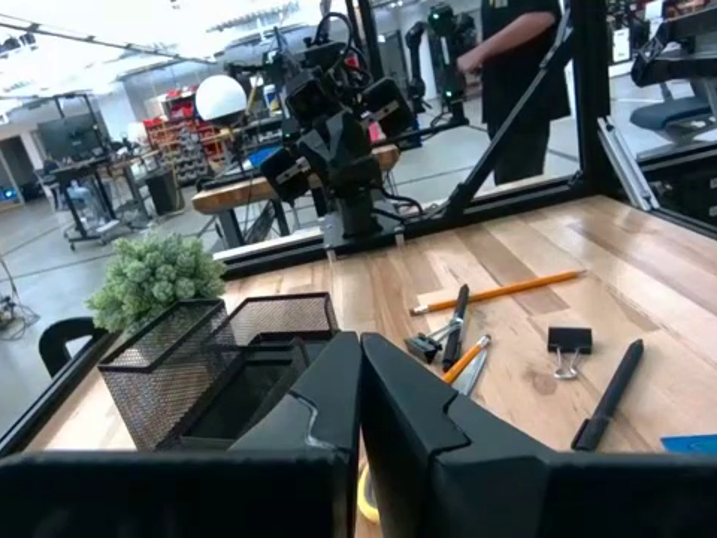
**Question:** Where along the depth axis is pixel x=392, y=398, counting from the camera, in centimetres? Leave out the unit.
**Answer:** 7.5

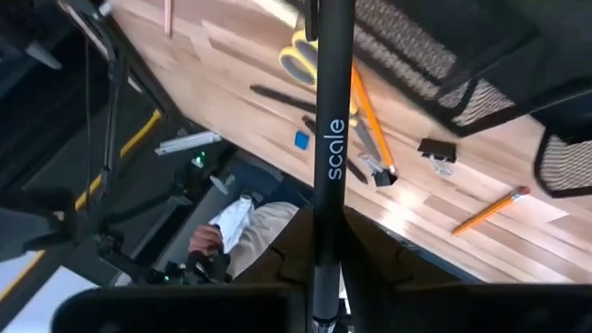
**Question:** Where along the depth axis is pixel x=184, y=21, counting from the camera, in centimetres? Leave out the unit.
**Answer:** 36.9

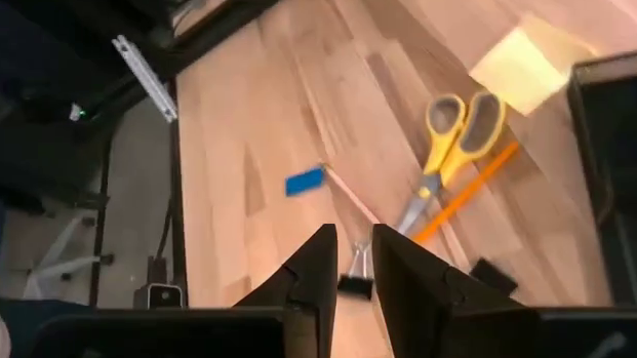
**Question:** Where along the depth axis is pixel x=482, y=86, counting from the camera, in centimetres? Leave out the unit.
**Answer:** 32.6

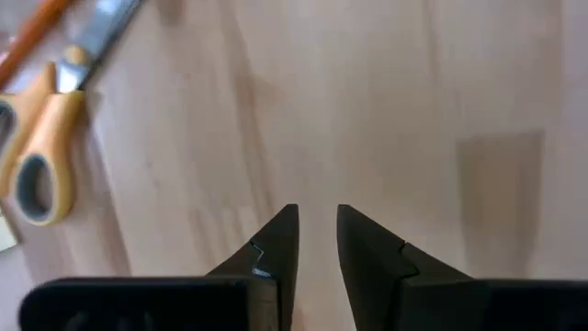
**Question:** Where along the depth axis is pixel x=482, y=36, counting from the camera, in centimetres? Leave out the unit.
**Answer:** 11.3

